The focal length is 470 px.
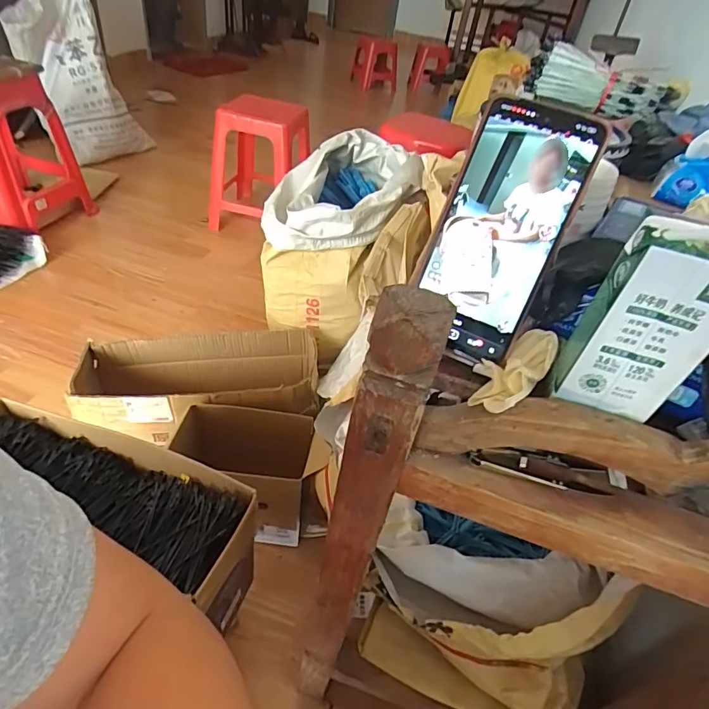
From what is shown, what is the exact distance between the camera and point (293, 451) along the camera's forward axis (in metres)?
0.92

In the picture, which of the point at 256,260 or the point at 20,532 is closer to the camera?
the point at 20,532

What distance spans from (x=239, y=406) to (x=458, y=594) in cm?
56.9

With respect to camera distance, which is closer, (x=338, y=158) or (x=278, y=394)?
(x=278, y=394)

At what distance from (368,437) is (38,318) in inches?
59.98

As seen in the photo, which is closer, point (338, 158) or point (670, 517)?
point (670, 517)

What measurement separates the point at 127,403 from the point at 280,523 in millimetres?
372

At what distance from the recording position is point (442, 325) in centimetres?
25.9

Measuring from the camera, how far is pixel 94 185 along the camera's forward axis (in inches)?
91.75

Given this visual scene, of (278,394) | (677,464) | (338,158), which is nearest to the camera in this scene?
(677,464)

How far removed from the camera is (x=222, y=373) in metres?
1.16

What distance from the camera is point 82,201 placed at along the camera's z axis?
202.9cm

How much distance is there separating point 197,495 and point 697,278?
1.749 feet

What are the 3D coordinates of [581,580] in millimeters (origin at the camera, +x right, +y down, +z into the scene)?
(248, 247, 514)

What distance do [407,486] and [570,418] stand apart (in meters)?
0.12

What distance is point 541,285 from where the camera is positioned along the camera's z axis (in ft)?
1.00

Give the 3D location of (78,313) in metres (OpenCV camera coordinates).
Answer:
(-0.874, -0.131, 1.491)

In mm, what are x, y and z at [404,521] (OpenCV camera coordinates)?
(57, 191, 535)

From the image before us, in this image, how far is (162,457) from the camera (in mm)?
607

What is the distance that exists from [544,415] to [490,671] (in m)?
0.44

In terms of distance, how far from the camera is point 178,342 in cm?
105.5

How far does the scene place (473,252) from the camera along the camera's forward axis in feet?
1.04

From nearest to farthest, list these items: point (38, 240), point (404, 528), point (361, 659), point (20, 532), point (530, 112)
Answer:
1. point (20, 532)
2. point (530, 112)
3. point (404, 528)
4. point (361, 659)
5. point (38, 240)
